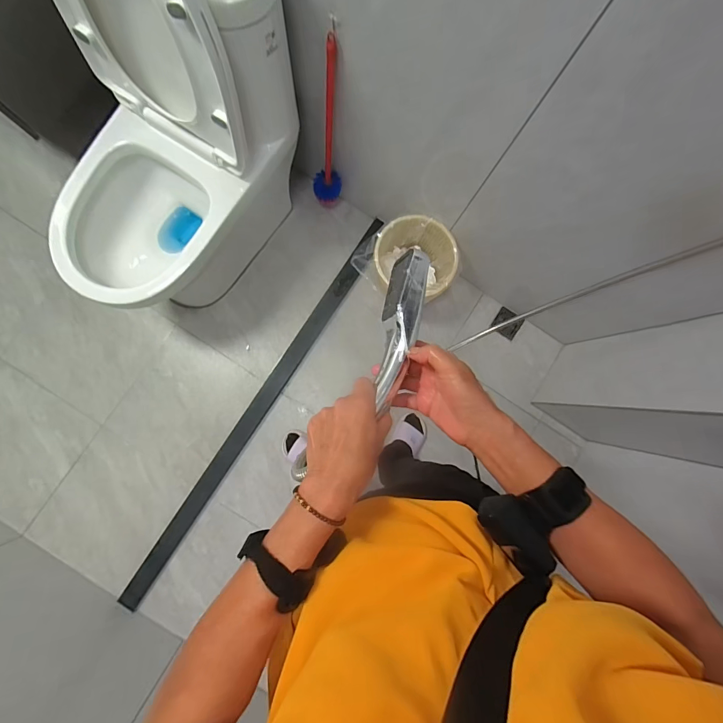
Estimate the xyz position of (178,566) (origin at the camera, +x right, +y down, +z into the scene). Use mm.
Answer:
(-592, 663, 1200)

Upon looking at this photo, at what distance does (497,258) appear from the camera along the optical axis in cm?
122.8

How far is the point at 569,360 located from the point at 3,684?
1925 mm

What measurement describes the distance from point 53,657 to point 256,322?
48.70 inches

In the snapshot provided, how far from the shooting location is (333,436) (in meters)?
0.344

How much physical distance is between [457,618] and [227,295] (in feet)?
4.045

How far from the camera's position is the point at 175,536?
1.203m

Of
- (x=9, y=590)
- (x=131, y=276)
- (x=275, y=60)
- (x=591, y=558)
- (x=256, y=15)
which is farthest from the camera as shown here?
(x=9, y=590)

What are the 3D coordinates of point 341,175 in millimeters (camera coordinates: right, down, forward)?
(-66, -613, 1220)

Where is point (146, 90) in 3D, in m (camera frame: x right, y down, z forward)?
(-0.479, -0.605, 0.825)

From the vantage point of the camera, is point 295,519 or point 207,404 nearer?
point 295,519

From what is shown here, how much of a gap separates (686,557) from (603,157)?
0.891 metres

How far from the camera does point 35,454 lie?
3.949 ft

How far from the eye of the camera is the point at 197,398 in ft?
4.085

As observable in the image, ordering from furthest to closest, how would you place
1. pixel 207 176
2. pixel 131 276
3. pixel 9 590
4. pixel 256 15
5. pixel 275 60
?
pixel 9 590
pixel 131 276
pixel 207 176
pixel 275 60
pixel 256 15

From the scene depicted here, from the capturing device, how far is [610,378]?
1050 millimetres

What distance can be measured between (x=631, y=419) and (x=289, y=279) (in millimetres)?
1125

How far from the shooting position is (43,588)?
3.890ft

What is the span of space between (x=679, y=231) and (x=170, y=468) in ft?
4.742

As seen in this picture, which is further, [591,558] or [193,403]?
[193,403]

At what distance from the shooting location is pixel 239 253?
4.155 feet

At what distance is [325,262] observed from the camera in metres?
1.311

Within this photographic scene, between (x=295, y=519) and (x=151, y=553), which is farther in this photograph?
(x=151, y=553)
